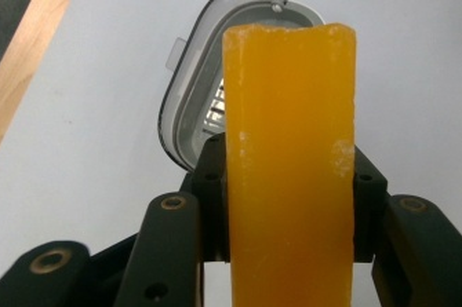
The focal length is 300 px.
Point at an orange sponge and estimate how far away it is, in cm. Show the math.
Pixel: (290, 171)
Edges: (228, 176), (353, 176)
Apparent size = 353 - 228 = 125 px
Physical size: about 3.2 cm
Distance = focal length * physical size / apparent size = 300 * 3.2 / 125 = 7.7 cm
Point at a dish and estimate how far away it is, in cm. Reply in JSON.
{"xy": [188, 103], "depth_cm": 21.1}
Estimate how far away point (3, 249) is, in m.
0.252
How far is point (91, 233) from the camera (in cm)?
24.4
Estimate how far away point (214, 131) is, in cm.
21.2
